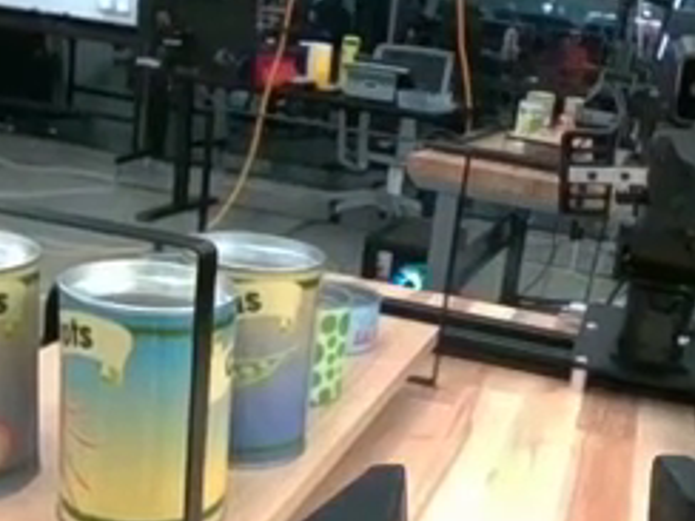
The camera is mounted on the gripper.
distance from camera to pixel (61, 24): 130.6 inches
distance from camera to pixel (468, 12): 138.1 inches
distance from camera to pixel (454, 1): 138.6 inches
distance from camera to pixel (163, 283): 14.8 inches
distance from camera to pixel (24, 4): 131.3 inches
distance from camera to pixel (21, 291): 14.9 inches
